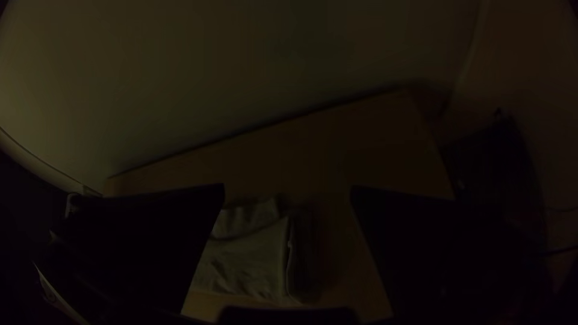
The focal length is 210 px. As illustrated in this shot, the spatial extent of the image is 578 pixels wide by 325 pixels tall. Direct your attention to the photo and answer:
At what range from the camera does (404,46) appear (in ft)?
1.242

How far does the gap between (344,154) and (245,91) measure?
0.814ft

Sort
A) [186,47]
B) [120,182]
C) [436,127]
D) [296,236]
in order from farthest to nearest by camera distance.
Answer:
1. [436,127]
2. [120,182]
3. [296,236]
4. [186,47]

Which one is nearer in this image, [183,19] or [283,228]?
[183,19]

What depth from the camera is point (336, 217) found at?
14.13 inches

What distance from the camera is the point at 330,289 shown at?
29.5 centimetres

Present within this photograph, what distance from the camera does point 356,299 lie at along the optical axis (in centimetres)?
27.1

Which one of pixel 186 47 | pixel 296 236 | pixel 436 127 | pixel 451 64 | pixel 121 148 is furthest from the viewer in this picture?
pixel 436 127

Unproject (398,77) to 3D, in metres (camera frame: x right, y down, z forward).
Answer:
(0.284, -0.153, 0.464)

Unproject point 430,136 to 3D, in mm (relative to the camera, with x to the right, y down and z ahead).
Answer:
(303, -2, 365)

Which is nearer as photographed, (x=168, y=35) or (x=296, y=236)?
(x=168, y=35)

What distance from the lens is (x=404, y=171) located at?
0.354m

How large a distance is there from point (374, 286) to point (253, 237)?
0.836ft

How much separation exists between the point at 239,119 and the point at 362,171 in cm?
31.7

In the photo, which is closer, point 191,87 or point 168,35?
point 168,35

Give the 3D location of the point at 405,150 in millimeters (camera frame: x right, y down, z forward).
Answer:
(238, 27, 372)

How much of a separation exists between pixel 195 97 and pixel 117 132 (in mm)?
303

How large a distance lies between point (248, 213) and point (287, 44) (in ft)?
1.133

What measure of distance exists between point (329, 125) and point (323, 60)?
144 millimetres

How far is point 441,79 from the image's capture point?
48.5 cm

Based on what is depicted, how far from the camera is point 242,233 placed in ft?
1.288

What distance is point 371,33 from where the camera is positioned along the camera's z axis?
34.7cm

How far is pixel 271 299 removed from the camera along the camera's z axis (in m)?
0.310
